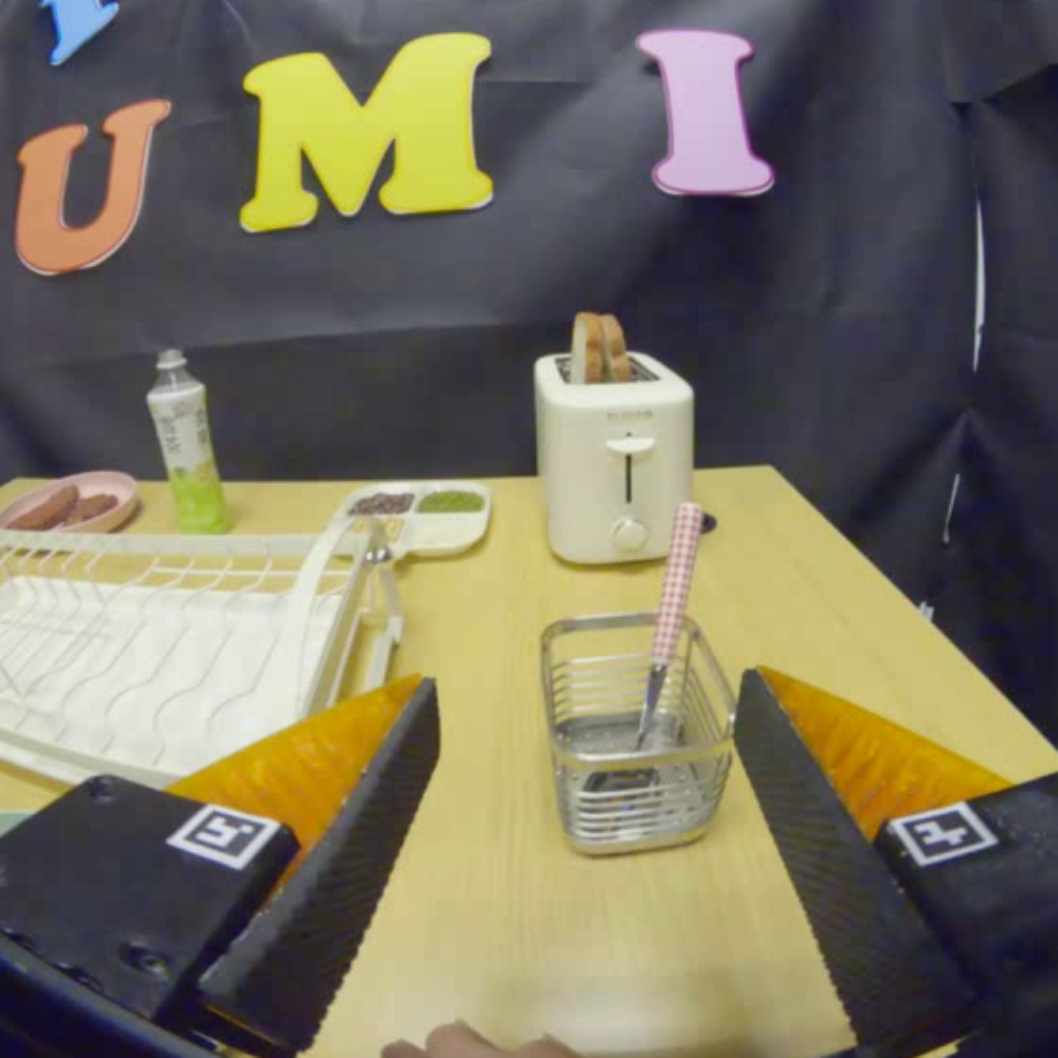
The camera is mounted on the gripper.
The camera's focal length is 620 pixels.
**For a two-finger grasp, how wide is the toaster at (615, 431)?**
11.9 centimetres

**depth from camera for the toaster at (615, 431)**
45.5 centimetres

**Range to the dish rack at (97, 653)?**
28.9 centimetres

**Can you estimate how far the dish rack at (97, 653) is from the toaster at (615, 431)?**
43.1 centimetres

